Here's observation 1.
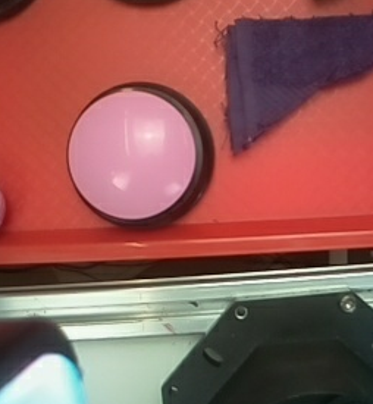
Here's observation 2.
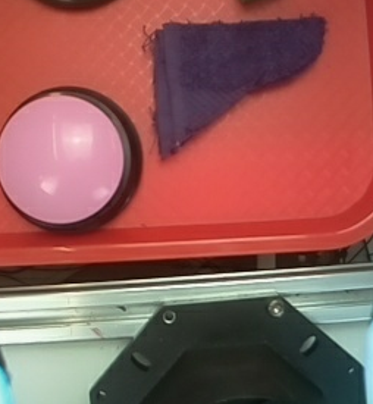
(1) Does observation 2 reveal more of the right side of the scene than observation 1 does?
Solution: yes
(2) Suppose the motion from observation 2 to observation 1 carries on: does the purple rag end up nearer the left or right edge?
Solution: right
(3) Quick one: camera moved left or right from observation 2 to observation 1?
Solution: left
